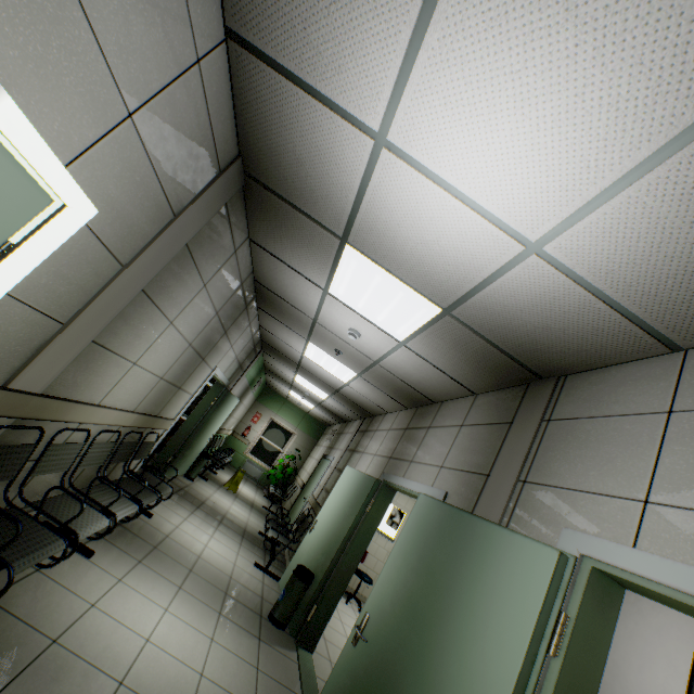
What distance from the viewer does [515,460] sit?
8.32ft

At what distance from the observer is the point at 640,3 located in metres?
1.00

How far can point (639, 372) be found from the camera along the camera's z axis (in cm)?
207

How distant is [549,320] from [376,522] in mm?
3449

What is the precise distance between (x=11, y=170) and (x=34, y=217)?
0.23 meters

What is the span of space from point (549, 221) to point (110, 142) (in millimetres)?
2136

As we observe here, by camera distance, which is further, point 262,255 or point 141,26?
point 262,255

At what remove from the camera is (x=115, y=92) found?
59.8 inches

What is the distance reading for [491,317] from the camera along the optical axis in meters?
2.54

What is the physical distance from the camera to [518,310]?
2.33 meters

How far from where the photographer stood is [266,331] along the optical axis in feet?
21.8

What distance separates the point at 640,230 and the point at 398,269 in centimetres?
148

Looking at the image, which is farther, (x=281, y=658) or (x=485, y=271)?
(x=281, y=658)

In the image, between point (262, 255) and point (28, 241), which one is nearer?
point (28, 241)

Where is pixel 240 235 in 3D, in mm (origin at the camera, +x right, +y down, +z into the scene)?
(-1078, -1122, 3502)

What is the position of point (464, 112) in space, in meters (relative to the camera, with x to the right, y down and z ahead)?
(0.51, -1.01, 1.50)

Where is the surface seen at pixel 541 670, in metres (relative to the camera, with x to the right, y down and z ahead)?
(0.86, 1.42, 1.53)

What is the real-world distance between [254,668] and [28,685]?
192 cm

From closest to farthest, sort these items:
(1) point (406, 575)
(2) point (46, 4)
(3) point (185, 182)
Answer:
(2) point (46, 4) → (3) point (185, 182) → (1) point (406, 575)

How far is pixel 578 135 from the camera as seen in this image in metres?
1.34

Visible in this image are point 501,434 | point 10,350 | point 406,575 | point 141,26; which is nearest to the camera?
point 141,26

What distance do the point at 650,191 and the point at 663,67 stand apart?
436mm

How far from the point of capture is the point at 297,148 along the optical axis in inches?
87.2
